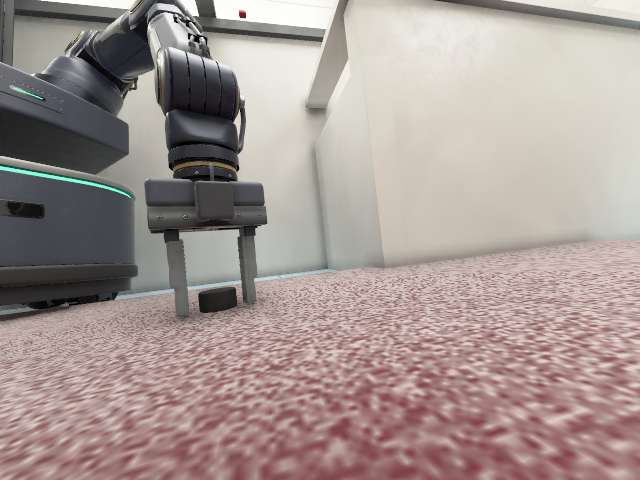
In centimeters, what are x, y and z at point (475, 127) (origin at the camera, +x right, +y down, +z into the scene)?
(35.0, -25.3, 57.7)

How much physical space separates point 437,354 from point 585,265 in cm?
32.0

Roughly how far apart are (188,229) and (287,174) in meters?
0.690

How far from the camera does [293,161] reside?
926mm

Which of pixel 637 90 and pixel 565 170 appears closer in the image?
pixel 565 170

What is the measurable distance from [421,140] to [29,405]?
0.618 meters

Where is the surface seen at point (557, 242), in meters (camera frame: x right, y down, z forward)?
(0.569, 0.006, 0.614)

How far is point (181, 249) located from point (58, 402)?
156 millimetres

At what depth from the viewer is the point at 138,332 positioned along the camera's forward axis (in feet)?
0.701

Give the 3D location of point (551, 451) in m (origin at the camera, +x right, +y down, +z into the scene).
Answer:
(0.055, 0.050, 0.061)

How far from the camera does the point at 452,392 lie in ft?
0.286

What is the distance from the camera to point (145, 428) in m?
0.086

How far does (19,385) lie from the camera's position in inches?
5.18

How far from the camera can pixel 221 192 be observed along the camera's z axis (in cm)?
24.1

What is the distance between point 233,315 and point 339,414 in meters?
0.179

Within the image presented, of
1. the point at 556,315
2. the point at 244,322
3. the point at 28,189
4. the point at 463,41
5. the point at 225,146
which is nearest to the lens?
the point at 556,315

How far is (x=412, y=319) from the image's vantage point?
170 mm

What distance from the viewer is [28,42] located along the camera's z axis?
2.498ft

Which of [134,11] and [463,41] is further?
[463,41]

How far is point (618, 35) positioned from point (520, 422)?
1.172 metres

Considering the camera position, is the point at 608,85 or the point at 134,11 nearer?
the point at 134,11

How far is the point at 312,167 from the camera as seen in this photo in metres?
0.941

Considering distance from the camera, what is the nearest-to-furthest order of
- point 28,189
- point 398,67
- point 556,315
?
point 556,315 < point 28,189 < point 398,67
